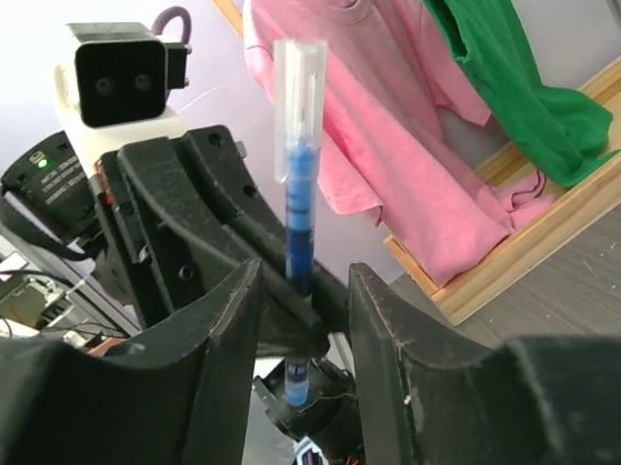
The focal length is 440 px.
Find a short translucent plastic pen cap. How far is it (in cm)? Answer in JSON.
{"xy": [300, 60], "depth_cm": 11.6}
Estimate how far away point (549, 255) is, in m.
0.56
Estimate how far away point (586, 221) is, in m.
0.55
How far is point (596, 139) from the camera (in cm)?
64.1
